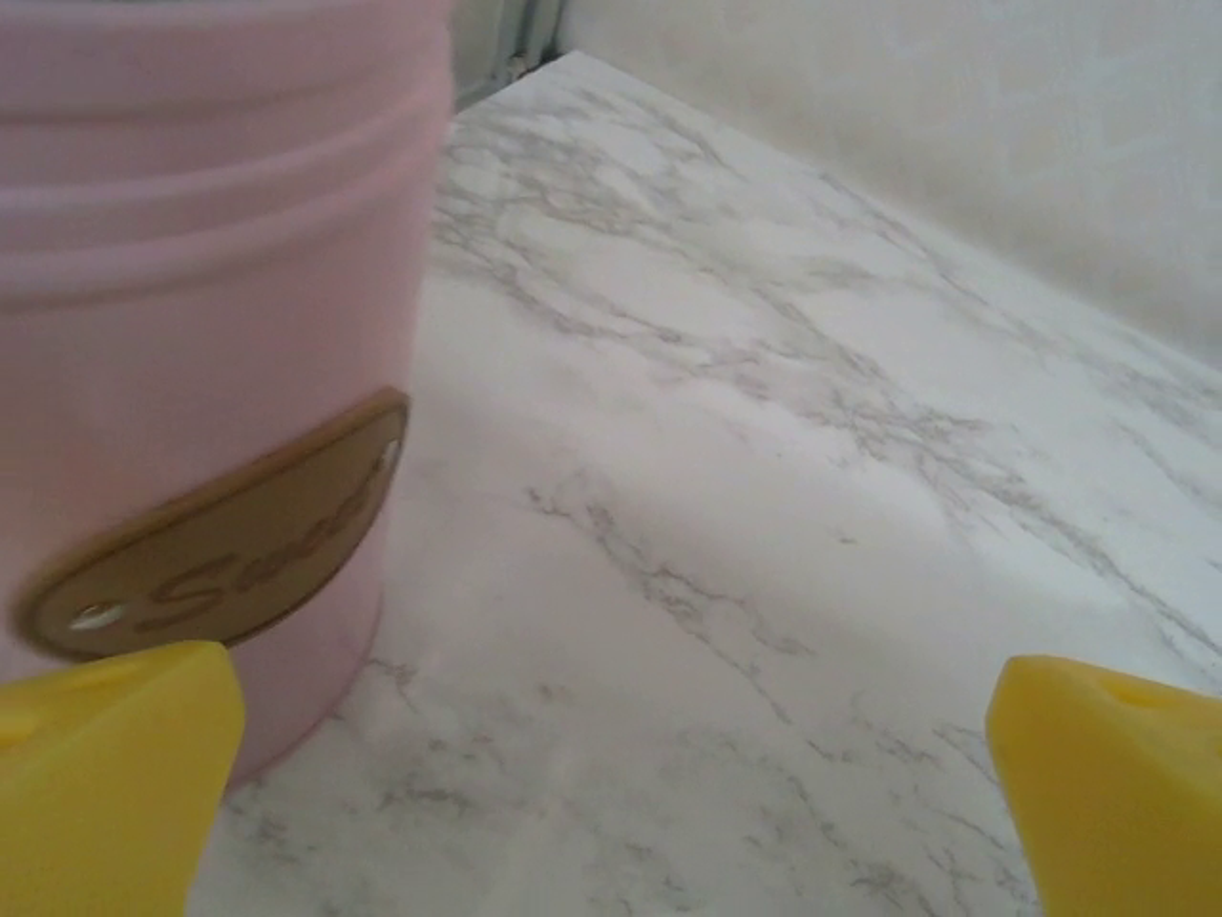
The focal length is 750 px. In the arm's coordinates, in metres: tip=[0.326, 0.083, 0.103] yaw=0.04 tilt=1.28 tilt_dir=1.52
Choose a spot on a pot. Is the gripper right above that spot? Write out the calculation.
Pot: pixel (193, 344)
Where the gripper would land: (490, 872)
Offset right in the picture ≈ -0.053 m
Offset up in the picture ≈ 0.012 m
Picture right, in the arm's axes = (cos(yaw), sin(yaw)) = (cos(0.04), sin(0.04)) = (0.999, 0.040)
Picture up, in the arm's axes = (-sin(yaw), cos(yaw)) = (-0.040, 0.999)
Move = offset right * picture right + offset up * picture up = -0.053 * (0.999, 0.040) + 0.012 * (-0.040, 0.999) = (-0.053, 0.010) m
Goal = tip + move = (0.326, 0.083) + (-0.053, 0.010) = (0.273, 0.093) m
Distance to move = sqrt((-0.053)^2 + 0.010^2) = 0.054 m
Lined up (within 0.02 m)? 0.054 >= 0.02, so no
